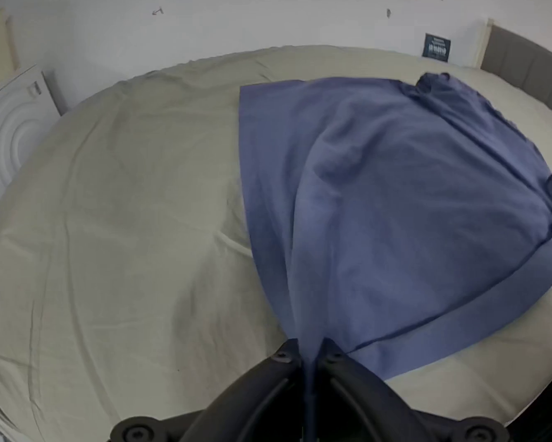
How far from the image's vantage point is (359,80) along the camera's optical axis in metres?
0.392

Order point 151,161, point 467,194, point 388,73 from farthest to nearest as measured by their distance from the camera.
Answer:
1. point 388,73
2. point 151,161
3. point 467,194

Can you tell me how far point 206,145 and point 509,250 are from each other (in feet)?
1.221

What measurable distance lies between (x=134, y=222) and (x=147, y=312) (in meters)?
0.105

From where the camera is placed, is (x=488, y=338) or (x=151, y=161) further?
(x=151, y=161)

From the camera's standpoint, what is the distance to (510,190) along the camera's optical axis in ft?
0.642

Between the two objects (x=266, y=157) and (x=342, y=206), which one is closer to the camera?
(x=342, y=206)

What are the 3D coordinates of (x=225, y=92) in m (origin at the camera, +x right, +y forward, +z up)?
(-0.107, 0.422, 0.256)

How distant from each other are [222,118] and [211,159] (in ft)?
0.348

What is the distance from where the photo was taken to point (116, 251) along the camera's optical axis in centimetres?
20.9

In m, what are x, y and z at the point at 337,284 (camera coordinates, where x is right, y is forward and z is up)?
(0.043, 0.157, -0.044)

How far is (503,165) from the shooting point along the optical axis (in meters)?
0.232

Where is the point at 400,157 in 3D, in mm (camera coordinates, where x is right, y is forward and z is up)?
(142, 241, 77)

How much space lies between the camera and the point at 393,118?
29.8cm

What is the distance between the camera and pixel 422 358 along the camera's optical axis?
0.423 feet

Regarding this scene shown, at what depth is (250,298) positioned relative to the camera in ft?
0.555

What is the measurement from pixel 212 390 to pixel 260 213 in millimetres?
148

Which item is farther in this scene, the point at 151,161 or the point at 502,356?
the point at 151,161

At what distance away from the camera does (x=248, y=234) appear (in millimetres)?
203

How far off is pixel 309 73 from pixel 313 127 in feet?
0.934

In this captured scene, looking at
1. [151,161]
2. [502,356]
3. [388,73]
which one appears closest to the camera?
[502,356]

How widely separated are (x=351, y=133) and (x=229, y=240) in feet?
0.650

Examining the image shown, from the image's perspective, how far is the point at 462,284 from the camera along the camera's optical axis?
0.475 feet
